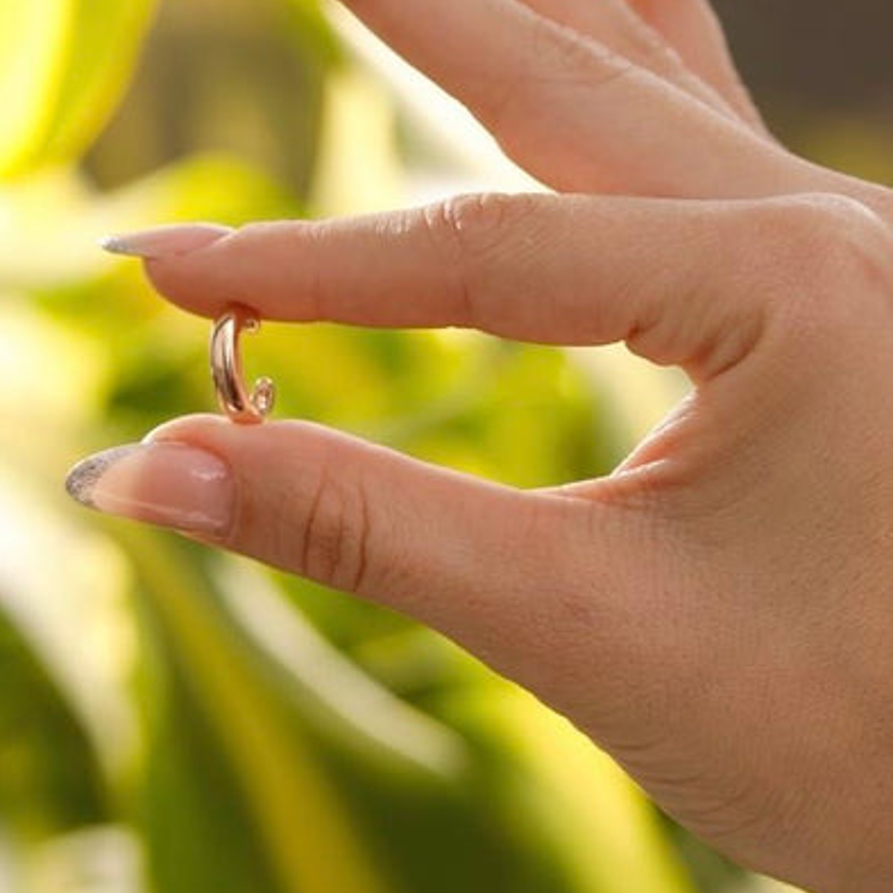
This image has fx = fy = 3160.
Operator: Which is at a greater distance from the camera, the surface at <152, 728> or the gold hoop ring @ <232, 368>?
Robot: the surface at <152, 728>
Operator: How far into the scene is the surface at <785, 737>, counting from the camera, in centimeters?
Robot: 38.9 cm
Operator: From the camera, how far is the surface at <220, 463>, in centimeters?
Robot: 37.8 cm
